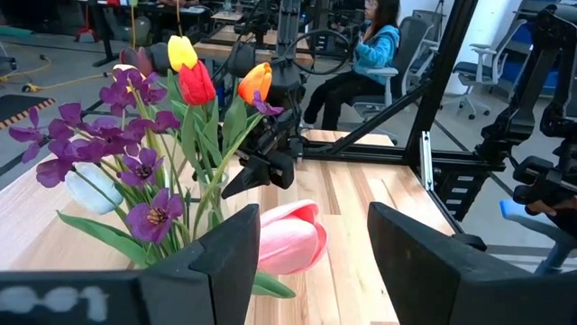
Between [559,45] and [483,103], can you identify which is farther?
[483,103]

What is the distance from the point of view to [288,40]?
56.6 centimetres

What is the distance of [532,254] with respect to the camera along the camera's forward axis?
1.842m

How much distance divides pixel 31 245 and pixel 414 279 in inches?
24.33

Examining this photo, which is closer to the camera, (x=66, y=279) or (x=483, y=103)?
(x=66, y=279)

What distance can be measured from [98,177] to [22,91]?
3781 mm

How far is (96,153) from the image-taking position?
205mm

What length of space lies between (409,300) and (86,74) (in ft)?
14.455

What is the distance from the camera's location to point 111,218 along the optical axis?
35.3cm

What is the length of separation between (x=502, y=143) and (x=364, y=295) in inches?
26.10

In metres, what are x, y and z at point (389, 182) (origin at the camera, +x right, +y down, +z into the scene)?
(0.255, 0.045, 0.755)

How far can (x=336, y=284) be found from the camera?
1.558ft

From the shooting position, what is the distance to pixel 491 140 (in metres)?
0.832

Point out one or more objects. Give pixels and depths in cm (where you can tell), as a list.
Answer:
- seated person [374, 45]
- pink tulip [290, 236]: 14.1 cm

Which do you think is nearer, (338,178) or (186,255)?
(186,255)

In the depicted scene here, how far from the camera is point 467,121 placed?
3.555m

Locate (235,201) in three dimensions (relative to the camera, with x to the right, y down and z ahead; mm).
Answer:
(-118, 78, 629)

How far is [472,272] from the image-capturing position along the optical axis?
0.190 feet
